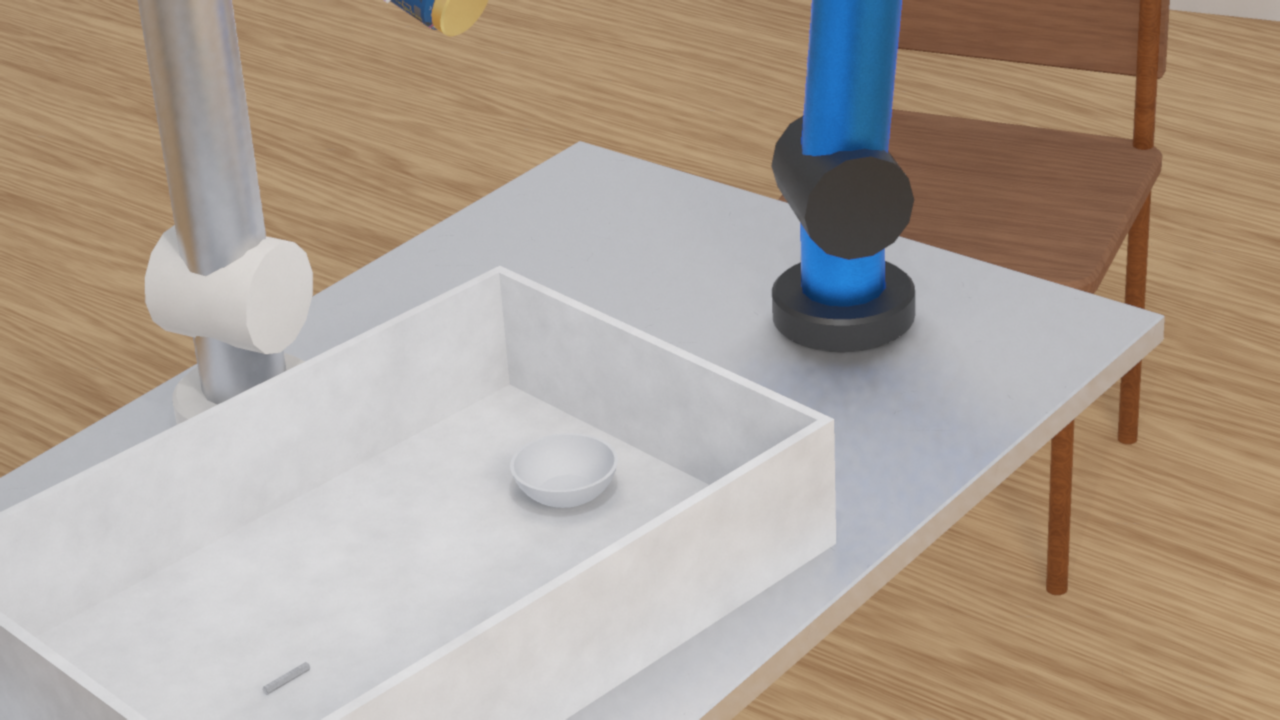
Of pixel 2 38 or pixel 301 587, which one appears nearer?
pixel 301 587

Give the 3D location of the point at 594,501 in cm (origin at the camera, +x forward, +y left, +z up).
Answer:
(210.2, 3.9, -12.0)

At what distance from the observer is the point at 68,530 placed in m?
1.97

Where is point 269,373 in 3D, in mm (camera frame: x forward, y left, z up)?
(2202, 329, -12)

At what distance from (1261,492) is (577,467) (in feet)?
5.04

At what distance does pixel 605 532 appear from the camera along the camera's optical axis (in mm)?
2061

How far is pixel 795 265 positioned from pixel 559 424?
1.024 feet

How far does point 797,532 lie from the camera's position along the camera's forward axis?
1991 millimetres

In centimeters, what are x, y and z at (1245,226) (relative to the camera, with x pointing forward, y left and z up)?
(403.6, -98.5, 21.7)

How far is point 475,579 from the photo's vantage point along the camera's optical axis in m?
2.01

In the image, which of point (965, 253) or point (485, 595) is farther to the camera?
point (965, 253)

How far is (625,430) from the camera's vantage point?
7.126 feet

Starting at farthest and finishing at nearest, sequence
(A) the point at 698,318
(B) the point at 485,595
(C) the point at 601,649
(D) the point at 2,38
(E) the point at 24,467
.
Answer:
(D) the point at 2,38, (A) the point at 698,318, (E) the point at 24,467, (B) the point at 485,595, (C) the point at 601,649

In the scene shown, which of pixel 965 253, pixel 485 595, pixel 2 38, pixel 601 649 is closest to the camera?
pixel 601 649

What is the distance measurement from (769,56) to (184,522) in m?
2.84

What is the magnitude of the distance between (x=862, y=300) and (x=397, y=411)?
1.468 feet

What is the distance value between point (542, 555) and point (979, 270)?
24.14 inches

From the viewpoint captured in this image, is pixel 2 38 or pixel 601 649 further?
pixel 2 38

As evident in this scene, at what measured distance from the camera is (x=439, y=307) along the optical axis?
2178 mm

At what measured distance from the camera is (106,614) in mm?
2000

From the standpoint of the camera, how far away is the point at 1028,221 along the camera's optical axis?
3.11m

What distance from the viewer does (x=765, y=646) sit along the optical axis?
1921 mm

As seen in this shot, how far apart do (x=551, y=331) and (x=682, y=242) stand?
345 mm
